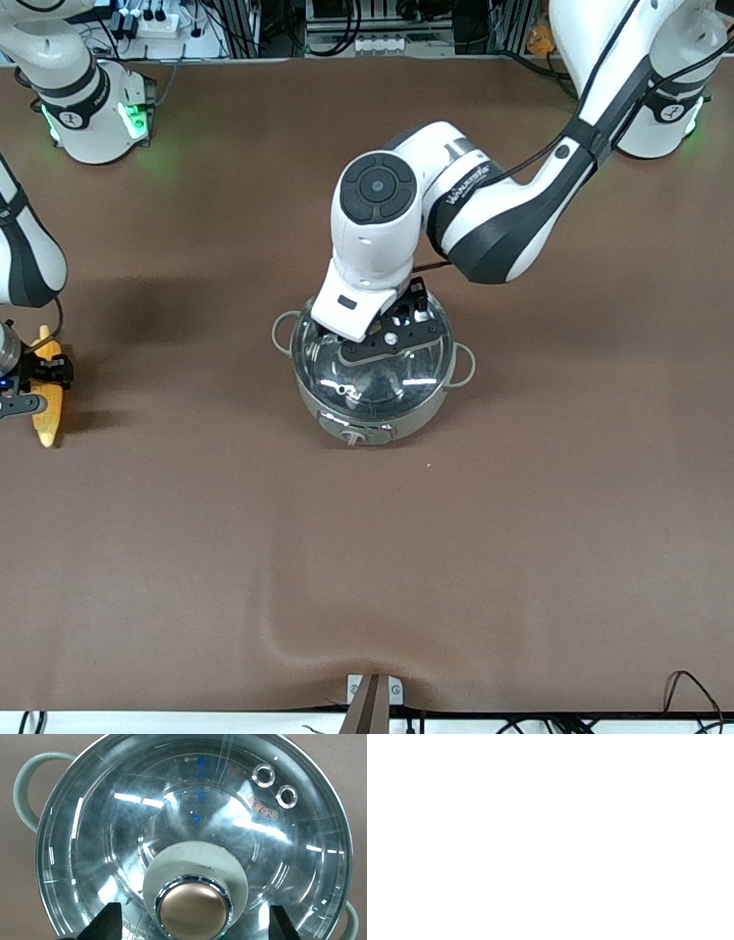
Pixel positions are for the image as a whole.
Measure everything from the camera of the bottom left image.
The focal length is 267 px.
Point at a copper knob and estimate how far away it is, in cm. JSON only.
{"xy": [193, 911], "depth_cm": 14.6}
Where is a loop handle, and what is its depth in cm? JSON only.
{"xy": [26, 781], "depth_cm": 20.3}
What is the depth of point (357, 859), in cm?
34.4
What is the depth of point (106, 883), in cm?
23.5
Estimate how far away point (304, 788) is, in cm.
18.7
